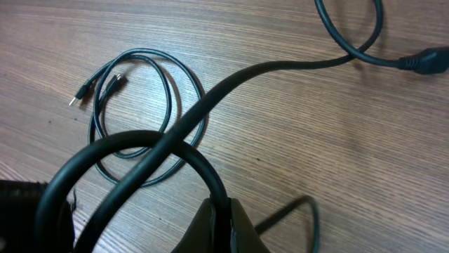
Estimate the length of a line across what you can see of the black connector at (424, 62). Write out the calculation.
Real size ≈ 2.0 cm
Endpoints: (424, 50), (424, 74)
Apparent size = 74 − 50 = 24 px
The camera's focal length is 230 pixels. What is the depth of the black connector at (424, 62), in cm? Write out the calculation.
Distance from the camera = focal length × real size / apparent size = 230 × 2.0 / 24 = 19.2 cm
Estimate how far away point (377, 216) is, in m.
0.192
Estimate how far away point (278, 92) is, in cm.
23.4
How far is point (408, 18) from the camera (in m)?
0.211
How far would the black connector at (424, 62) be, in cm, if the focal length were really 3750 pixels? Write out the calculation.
Distance from the camera = focal length × real size / apparent size = 3750 × 2.0 / 24 = 312.5 cm
